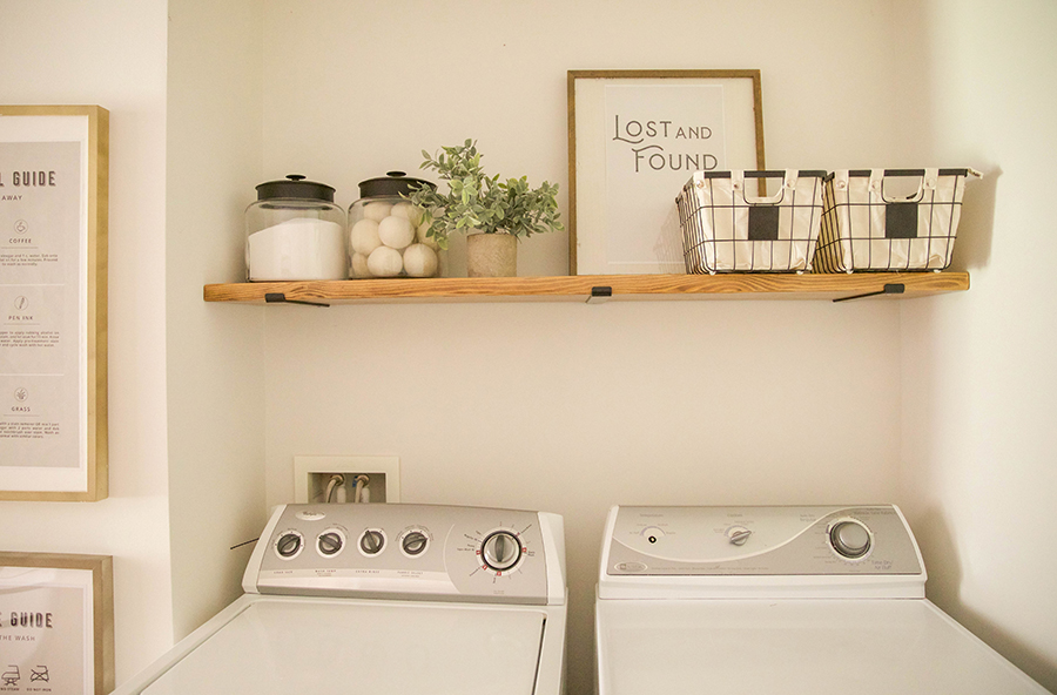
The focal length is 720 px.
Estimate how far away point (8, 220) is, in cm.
123.1
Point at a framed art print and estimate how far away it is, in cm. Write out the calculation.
Position in the image: (651, 157)
Endpoints: (569, 270), (714, 71)
Apparent size = √((714 − 569)² + (270 − 71)²) = 246 px
Real size ≈ 53.1 cm
Depth = focal length × real size / apparent size = 720 × 53.1 / 246 = 155.4 cm
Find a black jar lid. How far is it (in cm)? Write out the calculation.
Position in the image: (295, 189)
Endpoints: (257, 188), (332, 190)
Apparent size = √((332 − 257)² + (190 − 188)²) = 75 px
Real size ≈ 14.6 cm
Depth = focal length × real size / apparent size = 720 × 14.6 / 75 = 140.2 cm
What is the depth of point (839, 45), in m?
1.56
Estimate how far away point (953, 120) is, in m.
1.37
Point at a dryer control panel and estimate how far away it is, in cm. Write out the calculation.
Position in the image: (759, 552)
Endpoints: (604, 552), (919, 552)
Apparent size = 919 − 604 = 315 px
Real size ≈ 59.6 cm
Depth = focal length × real size / apparent size = 720 × 59.6 / 315 = 136.2 cm
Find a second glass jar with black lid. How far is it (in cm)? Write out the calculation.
Position in the image: (391, 231)
Endpoints: (376, 179), (404, 276)
Apparent size = √((404 − 376)² + (276 − 179)²) = 101 px
Real size ≈ 19.7 cm
Depth = focal length × real size / apparent size = 720 × 19.7 / 101 = 140.4 cm
